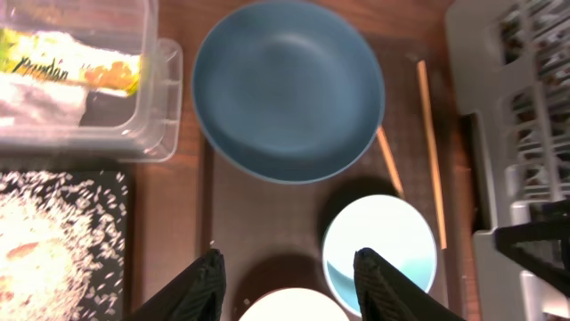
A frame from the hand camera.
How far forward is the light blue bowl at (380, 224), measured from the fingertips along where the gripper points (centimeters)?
18.7 cm
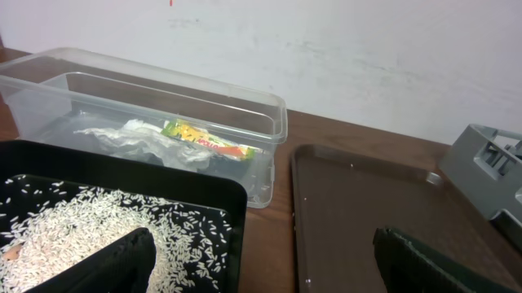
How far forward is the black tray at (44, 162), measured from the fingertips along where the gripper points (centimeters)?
18.2 cm
